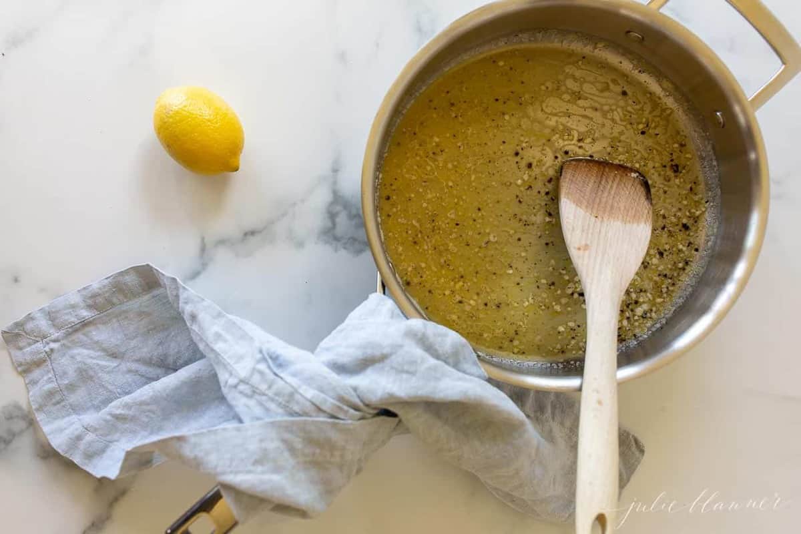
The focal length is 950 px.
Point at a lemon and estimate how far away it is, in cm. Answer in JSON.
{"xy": [199, 129], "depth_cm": 64.5}
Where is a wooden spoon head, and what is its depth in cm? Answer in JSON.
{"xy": [604, 220], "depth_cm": 65.7}
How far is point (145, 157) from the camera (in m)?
0.688
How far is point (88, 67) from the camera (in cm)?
68.8
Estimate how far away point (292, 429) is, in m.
0.605
